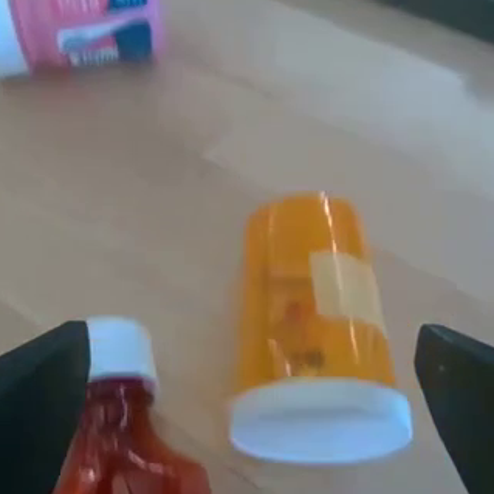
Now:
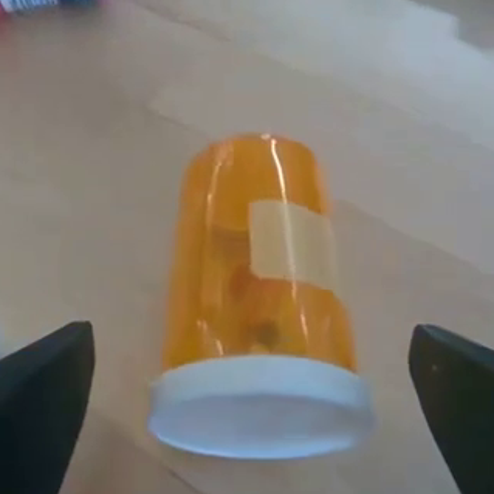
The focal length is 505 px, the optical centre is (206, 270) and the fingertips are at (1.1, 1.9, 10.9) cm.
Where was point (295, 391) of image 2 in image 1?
[351, 405]
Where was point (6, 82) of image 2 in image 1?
[77, 133]
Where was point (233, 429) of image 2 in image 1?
[299, 438]
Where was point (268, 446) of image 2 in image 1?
[328, 453]
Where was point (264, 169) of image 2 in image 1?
[319, 225]
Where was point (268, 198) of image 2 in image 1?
[323, 249]
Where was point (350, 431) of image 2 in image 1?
[394, 439]
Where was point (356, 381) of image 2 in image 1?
[397, 396]
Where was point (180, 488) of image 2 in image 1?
[252, 491]
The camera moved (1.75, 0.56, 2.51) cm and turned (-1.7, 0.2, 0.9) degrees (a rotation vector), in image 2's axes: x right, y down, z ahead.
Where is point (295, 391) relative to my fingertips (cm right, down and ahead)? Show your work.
Same point in image 1: (351, 405)
Lens distortion: small
With the camera's turn undone = (351, 405) rotated by (1.7, -0.2, -0.9) degrees = (350, 387)
Disparity in x = 350 − 295 = 55 px
Pixels from centre = 350 − 206 = 144 px
Depth = (focal length × move right − pixels from centre × move ahead) / disparity = (505 × 1.75 − 144 × 2.51) / 55 = (883.75 − 361.44) / 55 = 522.31 / 55 = 9.5 cm
Right of the camera = (x − centre x) × depth / focal length = (295 − 206) × 9.5 / 505 = 1.7 cm
Down from the camera = (y − centre y) × depth / focal length = (391 − 270) × 9.5 / 505 = 2.3 cm
From the fingertips = (right, down, depth) − fingertips = (1.7, 2.3, 9.5) − (1.1, 1.9, 10.9) = (0.6, 0.4, -1.4) cm
Between the fingers? yes
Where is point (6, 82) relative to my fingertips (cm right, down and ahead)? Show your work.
Same point in image 1: (77, 133)
Lens distortion: small
With the camera's turn undone = (77, 133) rotated by (1.7, -0.2, -0.9) degrees = (72, 119)
Disparity in x = 72 − 6 = 66 px
Pixels from centre = 72 − 206 = -134 px
Depth = (focal length × move right − pixels from centre × move ahead) / disparity = (505 × 1.75 − (-134) × 2.51) / 66 = (883.75 − (-336.34)) / 66 = 1220.09 / 66 = 18.5 cm
Right of the camera = (x − centre x) × depth / focal length = (6 − 206) × 18.5 / 505 = -7.3 cm
Down from the camera = (y − centre y) × depth / focal length = (82 − 270) × 18.5 / 505 = -6.9 cm
From the fingertips = (right, down, depth) − fingertips = (-7.3, -6.9, 18.5) − (1.1, 1.9, 10.9) = (-8.4, -8.8, 7.6) cm
Between the fingers? no
